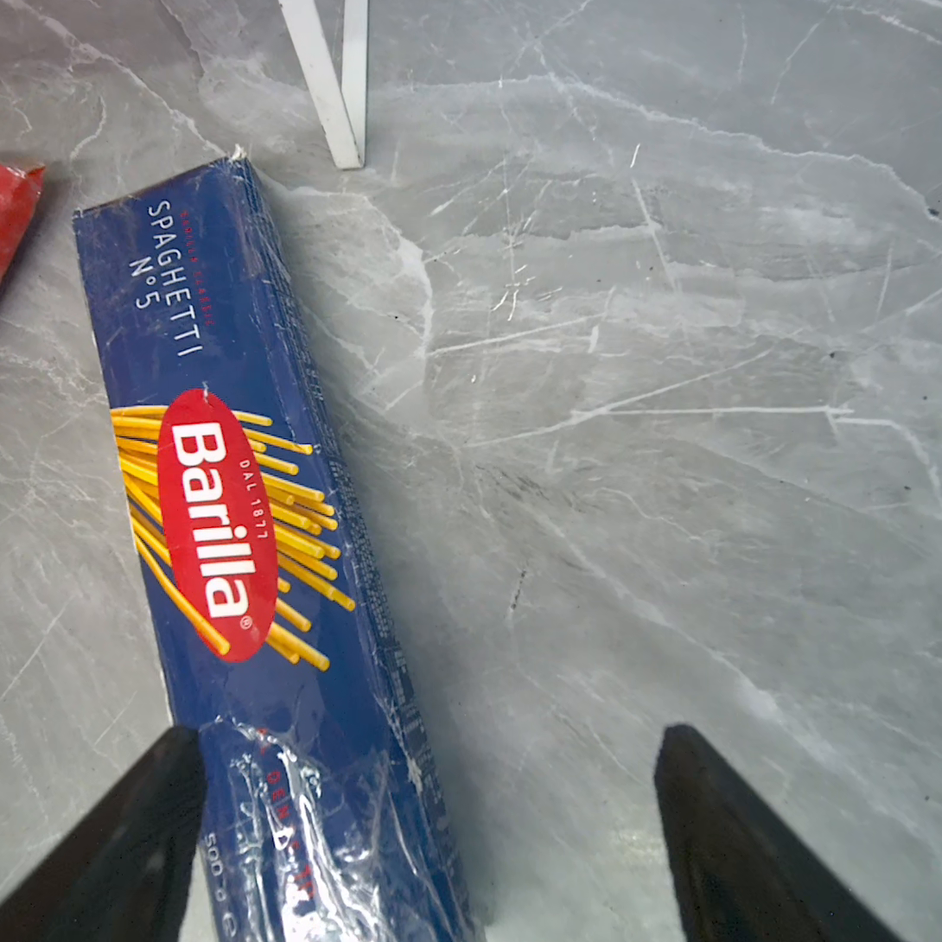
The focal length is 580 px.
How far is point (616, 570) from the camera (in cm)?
20.3
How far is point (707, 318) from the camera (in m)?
0.226
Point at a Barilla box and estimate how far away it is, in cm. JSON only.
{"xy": [322, 841], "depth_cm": 15.0}
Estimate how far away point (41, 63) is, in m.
0.303
